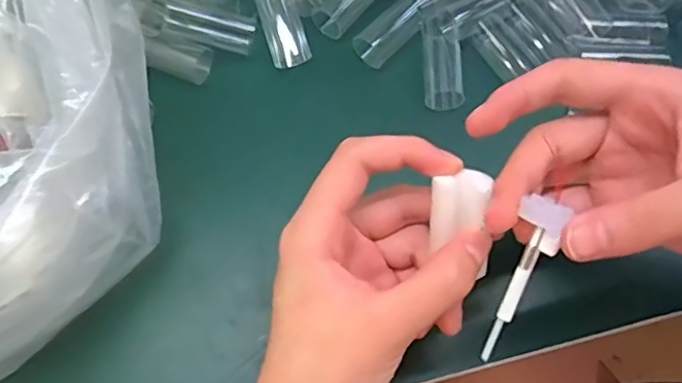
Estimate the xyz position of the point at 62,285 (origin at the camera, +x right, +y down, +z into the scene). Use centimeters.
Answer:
(-11.3, 3.8, 24.6)

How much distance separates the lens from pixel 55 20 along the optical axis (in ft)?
0.828

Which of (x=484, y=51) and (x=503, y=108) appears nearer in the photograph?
(x=503, y=108)

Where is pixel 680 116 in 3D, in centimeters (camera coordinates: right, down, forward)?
(12.2, -2.7, 21.9)

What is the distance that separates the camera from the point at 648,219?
0.202 m

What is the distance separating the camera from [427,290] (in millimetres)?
218

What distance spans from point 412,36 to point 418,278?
16.9cm

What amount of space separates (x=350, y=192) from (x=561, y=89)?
0.088 meters

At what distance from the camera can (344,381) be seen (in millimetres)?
224

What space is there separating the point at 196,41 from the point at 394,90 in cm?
11.2

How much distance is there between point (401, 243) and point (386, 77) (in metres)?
0.119

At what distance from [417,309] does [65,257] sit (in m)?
0.140

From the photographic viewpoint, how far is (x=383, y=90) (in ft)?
1.130

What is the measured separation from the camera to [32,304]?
9.33 inches

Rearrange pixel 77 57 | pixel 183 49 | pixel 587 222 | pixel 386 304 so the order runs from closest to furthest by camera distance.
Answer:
pixel 587 222
pixel 386 304
pixel 77 57
pixel 183 49

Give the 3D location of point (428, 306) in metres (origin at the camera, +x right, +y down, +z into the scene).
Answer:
(0.031, 0.041, 0.219)

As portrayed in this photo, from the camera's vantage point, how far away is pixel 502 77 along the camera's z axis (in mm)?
334

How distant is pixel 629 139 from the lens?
23.4 cm

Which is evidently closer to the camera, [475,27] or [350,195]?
[350,195]

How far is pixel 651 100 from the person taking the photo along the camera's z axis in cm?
22.1

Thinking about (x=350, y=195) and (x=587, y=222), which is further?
(x=350, y=195)

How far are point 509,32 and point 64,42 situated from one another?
0.226 metres

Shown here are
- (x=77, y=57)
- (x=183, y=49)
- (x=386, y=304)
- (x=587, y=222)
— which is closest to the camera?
(x=587, y=222)
